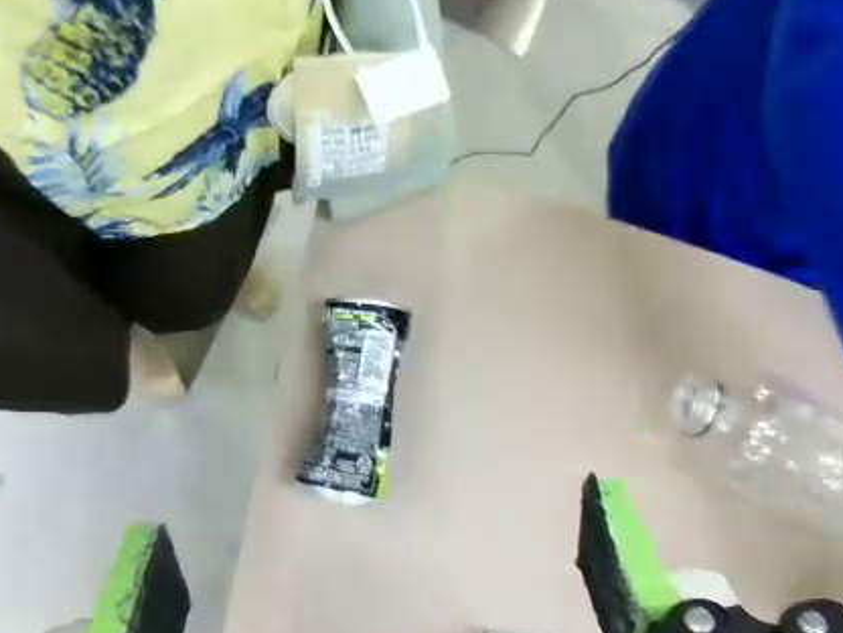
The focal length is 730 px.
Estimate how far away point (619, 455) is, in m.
0.456
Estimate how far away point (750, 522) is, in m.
0.463
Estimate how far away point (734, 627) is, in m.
0.089
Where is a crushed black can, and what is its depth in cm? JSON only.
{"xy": [347, 465], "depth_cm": 38.1}
